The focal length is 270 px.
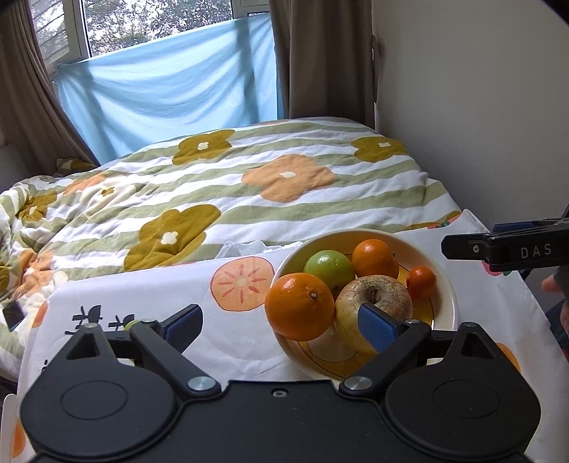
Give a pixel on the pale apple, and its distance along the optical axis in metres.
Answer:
(377, 295), 0.216 metres

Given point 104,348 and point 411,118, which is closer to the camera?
point 104,348

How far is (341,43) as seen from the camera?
3.406 feet

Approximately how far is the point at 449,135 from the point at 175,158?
1125 millimetres

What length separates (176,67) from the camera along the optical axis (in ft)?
3.69

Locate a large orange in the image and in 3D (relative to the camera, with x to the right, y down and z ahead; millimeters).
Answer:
[301,309], at (17, 50, 209)

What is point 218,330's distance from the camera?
0.909 feet

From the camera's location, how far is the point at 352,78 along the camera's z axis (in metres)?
1.18

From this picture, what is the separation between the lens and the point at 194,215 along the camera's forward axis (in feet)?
2.38

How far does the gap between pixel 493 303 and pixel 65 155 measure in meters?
2.00

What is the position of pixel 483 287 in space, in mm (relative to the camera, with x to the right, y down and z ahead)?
(269, 54, 272)

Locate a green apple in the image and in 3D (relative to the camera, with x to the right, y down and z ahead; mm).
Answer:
(329, 265), at (50, 18, 261)

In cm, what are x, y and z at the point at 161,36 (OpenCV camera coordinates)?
(-63.4, -112.7, 97.6)

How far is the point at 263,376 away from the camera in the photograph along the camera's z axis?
23.7 centimetres

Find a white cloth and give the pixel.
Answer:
(231, 341)

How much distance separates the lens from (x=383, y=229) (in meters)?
0.61

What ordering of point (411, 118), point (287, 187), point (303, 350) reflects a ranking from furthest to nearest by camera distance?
1. point (411, 118)
2. point (287, 187)
3. point (303, 350)

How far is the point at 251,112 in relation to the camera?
140.8cm

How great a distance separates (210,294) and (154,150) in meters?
1.06

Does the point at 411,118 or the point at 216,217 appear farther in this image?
the point at 411,118

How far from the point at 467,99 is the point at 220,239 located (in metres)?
0.93
